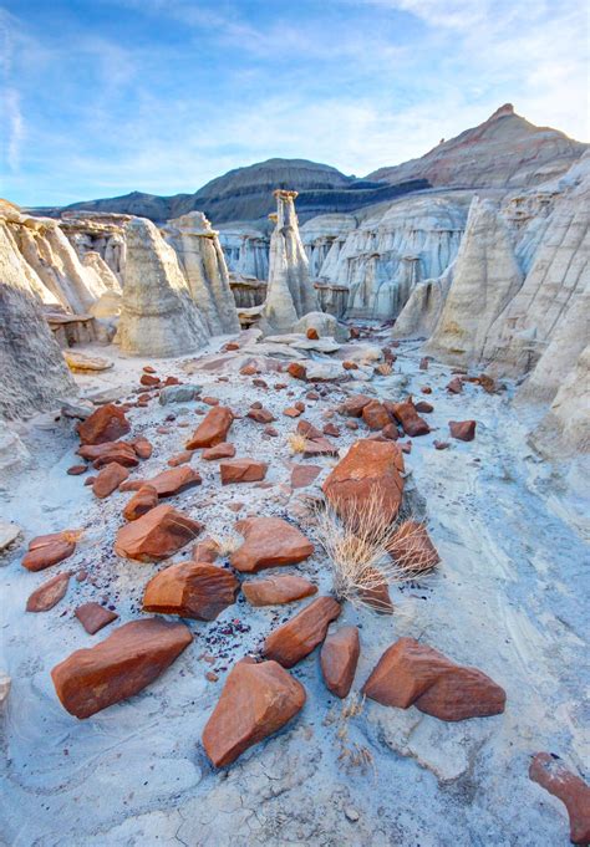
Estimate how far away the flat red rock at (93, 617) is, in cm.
235.7
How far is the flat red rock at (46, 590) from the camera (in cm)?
253.5
